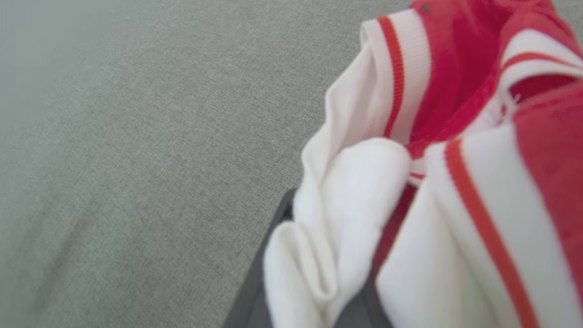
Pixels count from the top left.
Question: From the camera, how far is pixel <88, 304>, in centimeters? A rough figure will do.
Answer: approx. 23cm

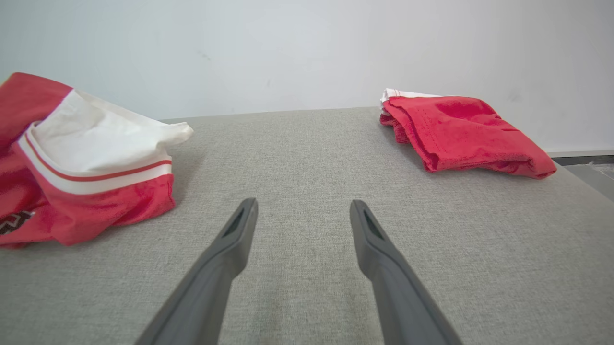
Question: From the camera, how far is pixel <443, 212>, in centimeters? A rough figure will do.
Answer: approx. 21cm

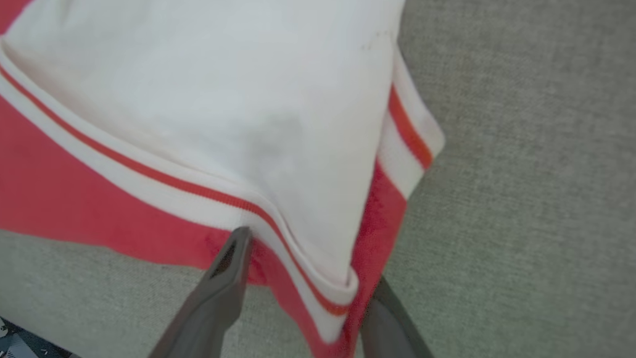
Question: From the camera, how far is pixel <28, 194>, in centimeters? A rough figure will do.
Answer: approx. 13cm

